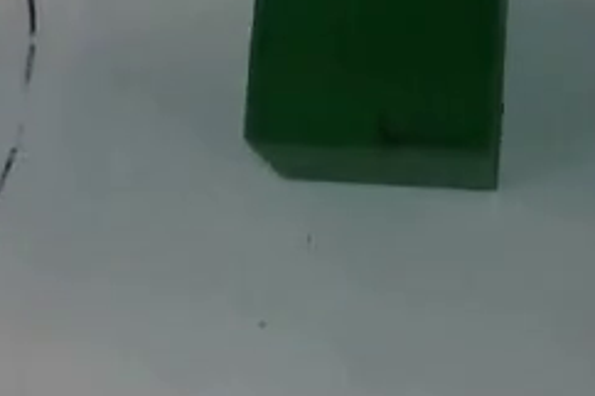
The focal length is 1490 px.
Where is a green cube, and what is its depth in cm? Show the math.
Location: (374, 75)
Opposite edges: (252, 42), (502, 54)
Apparent size = √((502 − 252)² + (54 − 42)²) = 250 px
True size ≈ 4.9 cm
Distance from the camera = focal length × true size ÷ apparent size = 1490 × 4.9 ÷ 250 = 29.2 cm
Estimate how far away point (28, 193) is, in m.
0.342
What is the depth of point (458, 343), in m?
0.329
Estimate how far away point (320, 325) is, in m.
0.332
